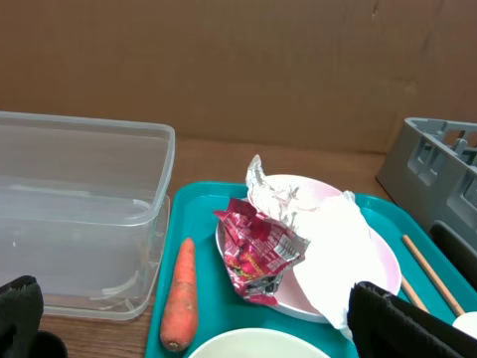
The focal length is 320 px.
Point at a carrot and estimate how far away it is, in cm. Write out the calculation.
Pixel: (179, 326)
Opposite edges: (170, 292), (197, 298)
Size in the image = √((197 - 170)² + (298 - 292)²) = 28 px
Physical size ≈ 2.3 cm
Distance from the camera = focal length × physical size / size in the image = 320 × 2.3 / 28 = 26.3 cm
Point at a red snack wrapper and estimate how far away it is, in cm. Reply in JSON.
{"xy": [265, 248], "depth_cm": 29.8}
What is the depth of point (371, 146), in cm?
61.0
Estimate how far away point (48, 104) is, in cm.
60.4
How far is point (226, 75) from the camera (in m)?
0.56
